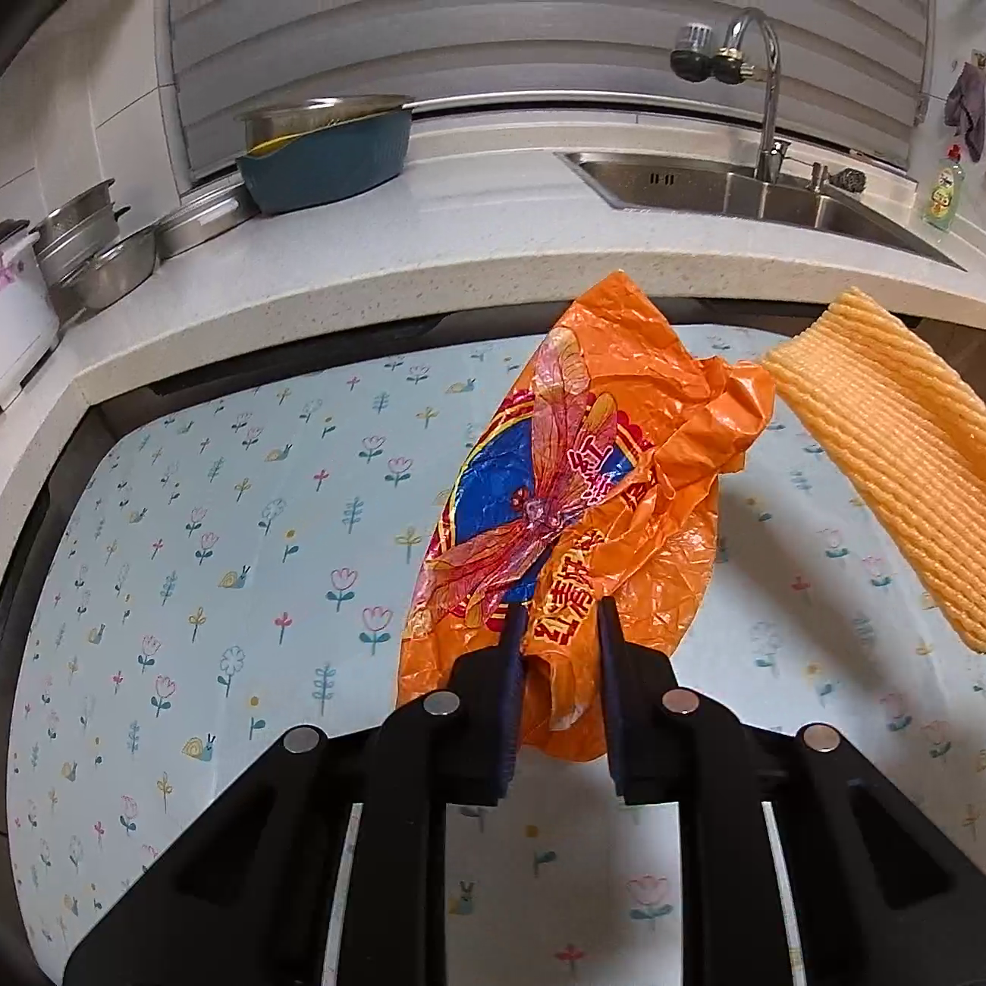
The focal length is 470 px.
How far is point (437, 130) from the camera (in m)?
0.627
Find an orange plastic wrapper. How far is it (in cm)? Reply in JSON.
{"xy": [585, 494], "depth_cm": 12.6}
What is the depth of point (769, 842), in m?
0.044
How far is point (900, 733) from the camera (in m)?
0.151
